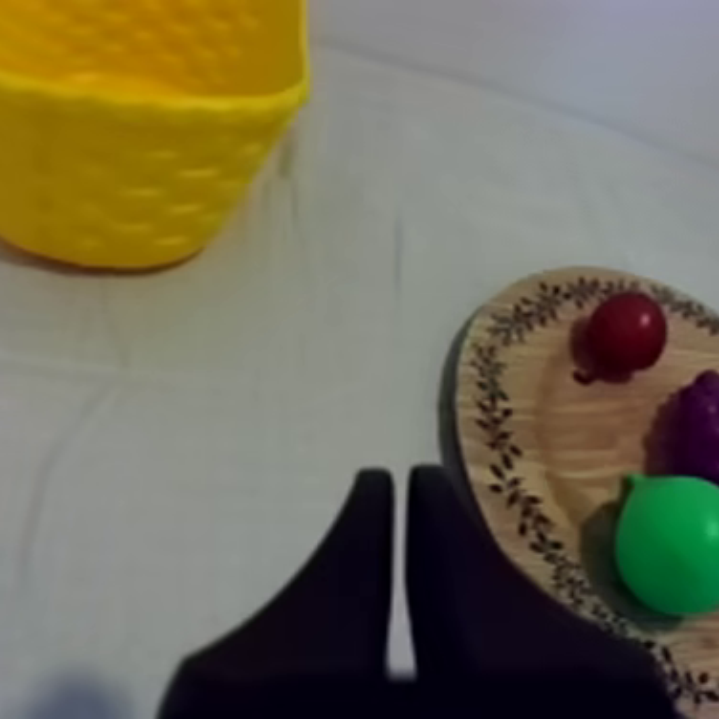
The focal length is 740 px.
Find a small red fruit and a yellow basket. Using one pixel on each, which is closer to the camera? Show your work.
Small red fruit: pixel (626, 333), depth ≈ 42.9 cm
Yellow basket: pixel (117, 127), depth ≈ 29.4 cm
Depths: 29.4 < 42.9
Answer: yellow basket
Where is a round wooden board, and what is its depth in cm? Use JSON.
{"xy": [530, 444], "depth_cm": 38.6}
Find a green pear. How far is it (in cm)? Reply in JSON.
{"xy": [683, 545], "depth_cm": 31.0}
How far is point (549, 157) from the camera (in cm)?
63.6
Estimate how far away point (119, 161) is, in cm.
31.1
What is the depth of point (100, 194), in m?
0.324
